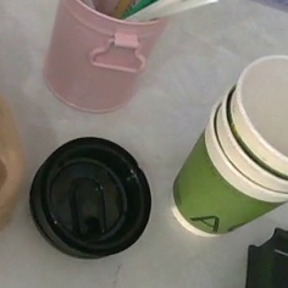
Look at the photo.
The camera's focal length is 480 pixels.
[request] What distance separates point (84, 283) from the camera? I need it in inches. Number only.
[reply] 14.2
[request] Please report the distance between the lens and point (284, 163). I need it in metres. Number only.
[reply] 0.296
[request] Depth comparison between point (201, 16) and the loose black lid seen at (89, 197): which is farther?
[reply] point (201, 16)
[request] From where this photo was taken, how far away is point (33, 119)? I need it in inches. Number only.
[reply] 16.7
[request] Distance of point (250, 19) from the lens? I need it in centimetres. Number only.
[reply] 59.6
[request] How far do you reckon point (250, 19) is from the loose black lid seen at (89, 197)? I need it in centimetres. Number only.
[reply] 33.5
